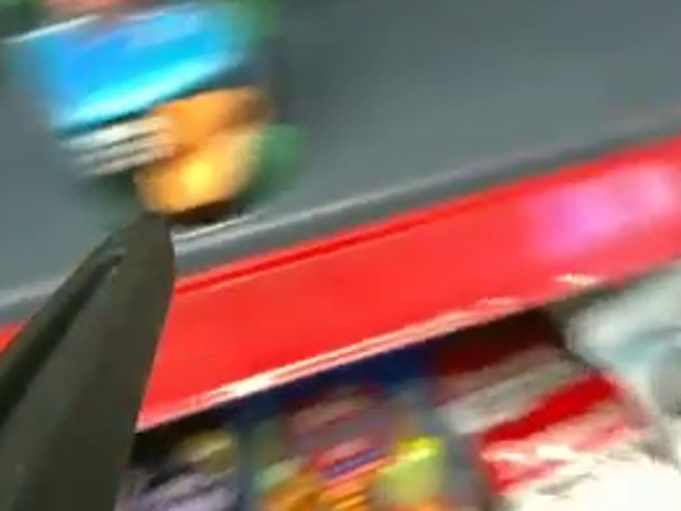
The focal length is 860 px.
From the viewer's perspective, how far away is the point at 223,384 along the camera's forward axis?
0.794ft

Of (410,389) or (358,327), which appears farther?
(410,389)

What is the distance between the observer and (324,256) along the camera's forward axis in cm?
24.0

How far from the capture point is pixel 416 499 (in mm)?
599

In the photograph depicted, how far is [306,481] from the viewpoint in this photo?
616mm

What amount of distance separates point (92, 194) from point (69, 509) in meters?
0.169

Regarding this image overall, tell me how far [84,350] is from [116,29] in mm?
130

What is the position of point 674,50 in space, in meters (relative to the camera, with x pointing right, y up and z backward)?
(0.120, 0.074, -0.299)

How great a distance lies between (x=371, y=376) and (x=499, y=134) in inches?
16.83

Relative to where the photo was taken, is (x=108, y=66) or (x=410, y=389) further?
(x=410, y=389)

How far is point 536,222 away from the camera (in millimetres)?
251

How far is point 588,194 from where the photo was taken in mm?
253

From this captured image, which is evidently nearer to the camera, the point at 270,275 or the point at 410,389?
the point at 270,275

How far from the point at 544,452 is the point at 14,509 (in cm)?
57.8

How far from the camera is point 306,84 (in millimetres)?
315

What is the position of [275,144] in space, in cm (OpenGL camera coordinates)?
(-1.9, 3.2, -25.4)

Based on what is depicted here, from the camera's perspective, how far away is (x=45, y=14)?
0.210 metres

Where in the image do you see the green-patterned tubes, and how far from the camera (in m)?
(108, 19), 0.210 m
